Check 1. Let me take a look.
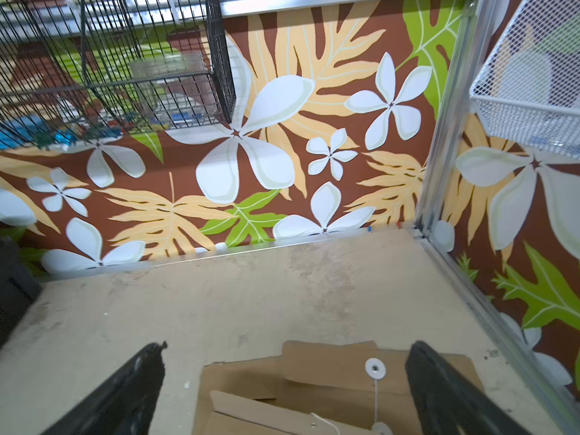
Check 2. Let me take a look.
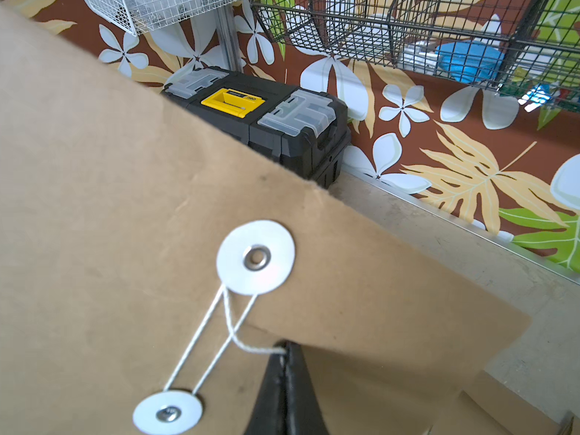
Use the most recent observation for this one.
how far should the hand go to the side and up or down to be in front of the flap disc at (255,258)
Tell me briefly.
Shift 0.9 cm to the left and 4.3 cm up.
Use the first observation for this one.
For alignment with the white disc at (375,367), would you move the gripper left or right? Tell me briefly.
Easy: right.
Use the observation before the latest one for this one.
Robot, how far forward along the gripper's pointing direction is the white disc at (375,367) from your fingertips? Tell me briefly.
Something like 14.1 cm.
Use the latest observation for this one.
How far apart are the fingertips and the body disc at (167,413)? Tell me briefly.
Distance is 4.5 cm.
